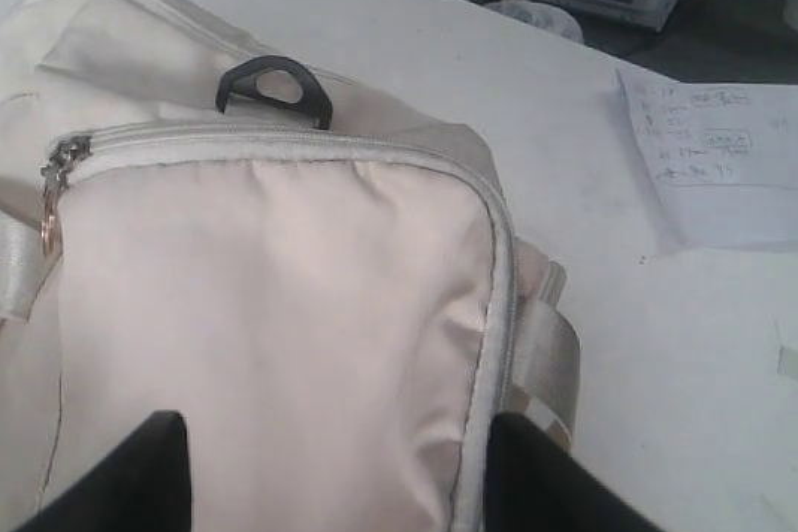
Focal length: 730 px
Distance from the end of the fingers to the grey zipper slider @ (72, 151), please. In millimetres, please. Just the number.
193
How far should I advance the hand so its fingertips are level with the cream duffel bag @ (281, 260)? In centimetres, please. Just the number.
13.8
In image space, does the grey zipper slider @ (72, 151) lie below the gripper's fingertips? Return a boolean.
False
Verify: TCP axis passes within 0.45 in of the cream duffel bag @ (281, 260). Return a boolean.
False
